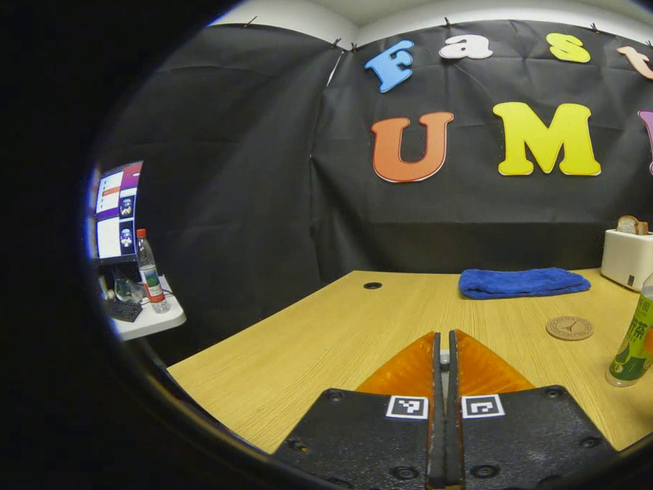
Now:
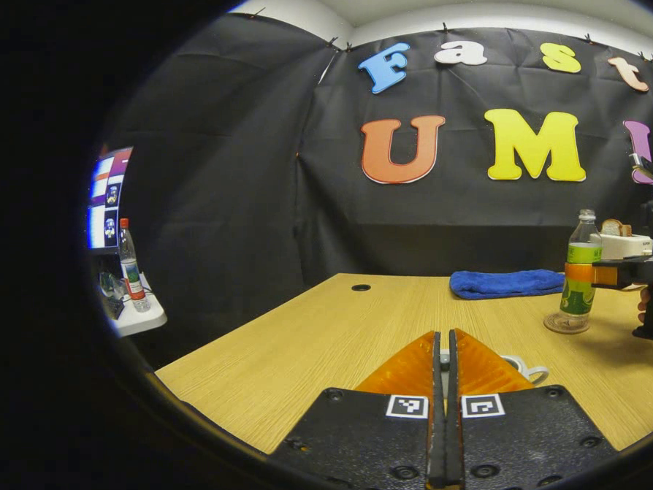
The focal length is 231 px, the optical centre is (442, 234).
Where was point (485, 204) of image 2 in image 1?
[497, 201]
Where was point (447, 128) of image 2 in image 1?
[456, 124]
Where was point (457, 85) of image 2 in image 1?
[464, 80]
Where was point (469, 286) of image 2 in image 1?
[476, 286]
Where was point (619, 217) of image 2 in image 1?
[636, 214]
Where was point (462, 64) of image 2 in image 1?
[468, 58]
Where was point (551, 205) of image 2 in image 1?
[565, 201]
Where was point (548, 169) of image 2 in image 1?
[561, 163]
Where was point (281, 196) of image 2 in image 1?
[296, 197]
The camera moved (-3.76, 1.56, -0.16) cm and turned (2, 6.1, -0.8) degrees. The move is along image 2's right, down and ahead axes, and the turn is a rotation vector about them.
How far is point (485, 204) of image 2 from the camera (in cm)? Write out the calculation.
Same point in image 1: (497, 201)
Lens distortion: small
Without the rotation = (497, 201) rotated by (-2, -6.1, 0.8) degrees = (472, 210)
Parallax in x = 472 - 485 = -13 px
Pixels from centre = 472 - 442 = 30 px
Depth = (focal length * move right - pixels from centre * move ahead) / parallax = (231 * (-3.76) - 30 * (-0.16)) / (-13) = (-868.56 - (-4.8)) / (-13) = -863.76 / (-13) = 66.4 cm
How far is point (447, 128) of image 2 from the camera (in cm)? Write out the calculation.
Same point in image 1: (456, 124)
Lens distortion: too large to triangulate
Depth by eye ≈ 69.1 cm
